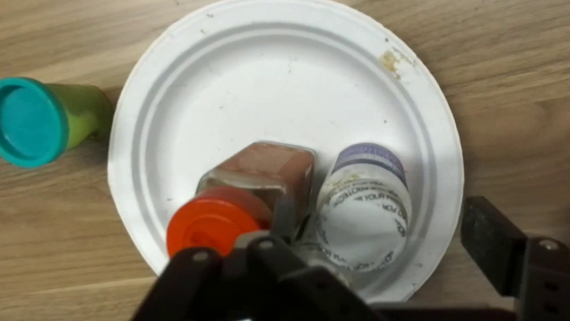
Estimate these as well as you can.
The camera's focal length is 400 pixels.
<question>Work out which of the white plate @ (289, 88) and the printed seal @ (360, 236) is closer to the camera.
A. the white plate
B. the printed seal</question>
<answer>B. the printed seal</answer>
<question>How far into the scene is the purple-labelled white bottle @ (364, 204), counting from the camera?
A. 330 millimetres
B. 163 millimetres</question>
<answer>B. 163 millimetres</answer>
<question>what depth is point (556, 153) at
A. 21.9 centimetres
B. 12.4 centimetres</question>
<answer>A. 21.9 centimetres</answer>
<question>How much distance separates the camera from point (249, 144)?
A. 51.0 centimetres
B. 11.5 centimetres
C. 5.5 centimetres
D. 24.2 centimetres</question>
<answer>D. 24.2 centimetres</answer>
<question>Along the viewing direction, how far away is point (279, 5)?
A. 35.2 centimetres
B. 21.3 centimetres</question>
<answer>B. 21.3 centimetres</answer>
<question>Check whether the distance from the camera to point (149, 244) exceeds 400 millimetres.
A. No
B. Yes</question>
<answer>A. No</answer>
